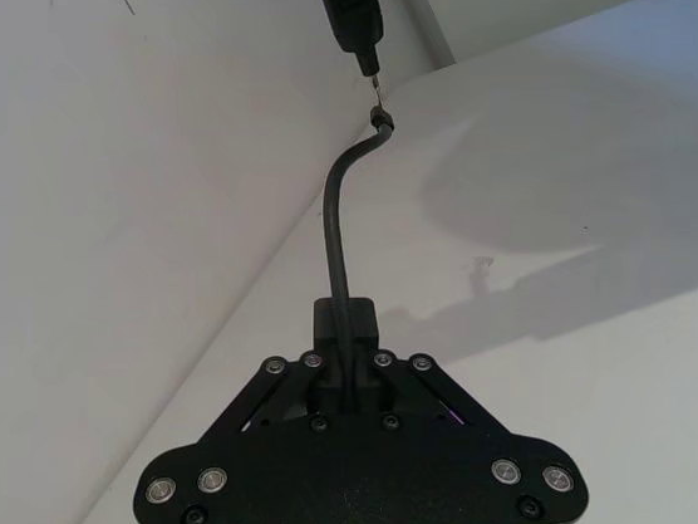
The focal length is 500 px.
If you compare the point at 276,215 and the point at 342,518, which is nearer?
the point at 342,518

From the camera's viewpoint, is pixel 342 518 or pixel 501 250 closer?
pixel 342 518

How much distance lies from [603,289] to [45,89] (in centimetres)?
53.2

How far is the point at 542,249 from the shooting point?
451 mm

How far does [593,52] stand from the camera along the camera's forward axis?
0.709 metres

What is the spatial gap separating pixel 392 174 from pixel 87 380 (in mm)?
456

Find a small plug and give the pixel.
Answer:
(382, 122)

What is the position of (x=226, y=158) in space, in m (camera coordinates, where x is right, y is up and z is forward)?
(-0.161, 0.135, 0.647)

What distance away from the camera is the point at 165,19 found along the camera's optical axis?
59.1cm

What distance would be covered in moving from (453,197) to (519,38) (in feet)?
1.779

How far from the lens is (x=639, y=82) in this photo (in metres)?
0.590

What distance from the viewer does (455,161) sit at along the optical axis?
25.42 inches

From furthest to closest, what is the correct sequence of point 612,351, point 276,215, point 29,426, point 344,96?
point 344,96 → point 276,215 → point 29,426 → point 612,351

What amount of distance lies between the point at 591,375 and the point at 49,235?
1.551 ft

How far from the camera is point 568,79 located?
68.1cm

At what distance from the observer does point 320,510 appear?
10.2 centimetres

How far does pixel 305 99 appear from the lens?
31.18 inches

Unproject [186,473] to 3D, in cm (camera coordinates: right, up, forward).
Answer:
(-3.7, -4.8, 10.9)
